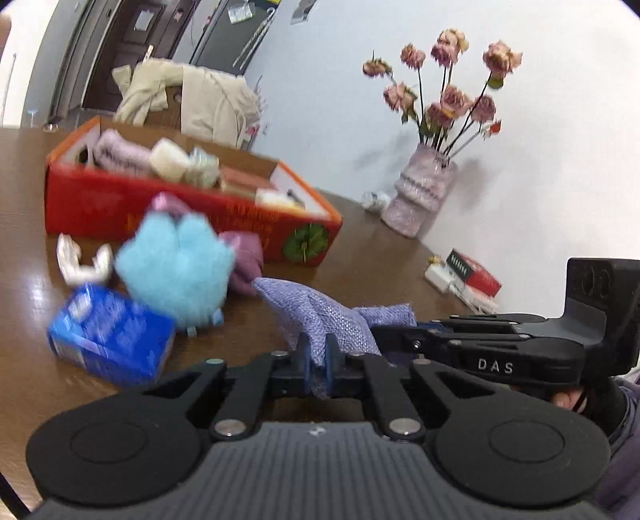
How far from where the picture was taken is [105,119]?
0.318m

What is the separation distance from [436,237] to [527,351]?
70.3cm

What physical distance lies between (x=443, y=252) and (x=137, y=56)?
15.209ft

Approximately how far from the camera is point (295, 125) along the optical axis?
1.487 metres

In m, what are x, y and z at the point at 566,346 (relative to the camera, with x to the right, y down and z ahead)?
(0.141, 0.046, 0.123)

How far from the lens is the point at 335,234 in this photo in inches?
14.07

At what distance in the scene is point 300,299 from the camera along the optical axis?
6.67 inches

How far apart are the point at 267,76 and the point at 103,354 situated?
7.830 feet

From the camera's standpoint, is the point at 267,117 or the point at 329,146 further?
the point at 267,117

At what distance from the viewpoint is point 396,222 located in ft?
2.509

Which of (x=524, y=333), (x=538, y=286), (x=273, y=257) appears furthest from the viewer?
(x=538, y=286)

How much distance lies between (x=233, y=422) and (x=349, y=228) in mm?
554

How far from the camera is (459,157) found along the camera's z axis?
0.732 meters

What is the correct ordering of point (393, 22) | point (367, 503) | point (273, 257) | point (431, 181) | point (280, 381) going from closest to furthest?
1. point (367, 503)
2. point (280, 381)
3. point (273, 257)
4. point (431, 181)
5. point (393, 22)

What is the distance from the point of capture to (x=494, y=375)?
133 mm

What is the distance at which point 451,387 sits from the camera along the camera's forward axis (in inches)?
3.16

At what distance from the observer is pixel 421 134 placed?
2.245 ft

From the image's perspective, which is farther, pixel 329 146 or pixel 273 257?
pixel 329 146

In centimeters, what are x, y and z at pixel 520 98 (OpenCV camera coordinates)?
(53.5, -44.7, 56.3)

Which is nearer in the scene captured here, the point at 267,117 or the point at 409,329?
the point at 409,329

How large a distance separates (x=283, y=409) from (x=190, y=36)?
4.728 meters

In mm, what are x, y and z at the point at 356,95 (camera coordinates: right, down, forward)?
(157, -723, 1107)

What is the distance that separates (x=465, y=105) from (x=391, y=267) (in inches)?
16.44
